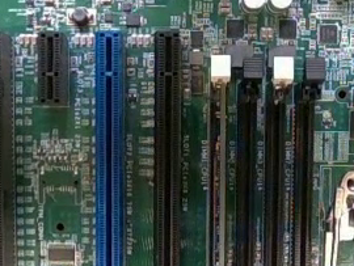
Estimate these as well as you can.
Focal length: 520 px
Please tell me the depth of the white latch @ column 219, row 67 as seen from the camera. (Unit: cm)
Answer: 17cm.
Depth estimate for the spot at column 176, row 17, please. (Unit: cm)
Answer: 19cm.
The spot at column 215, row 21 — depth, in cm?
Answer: 19cm.
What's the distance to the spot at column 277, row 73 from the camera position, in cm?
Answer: 17cm.
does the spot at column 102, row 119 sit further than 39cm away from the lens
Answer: No.
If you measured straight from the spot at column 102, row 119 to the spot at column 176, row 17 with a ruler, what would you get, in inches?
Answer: 2in.
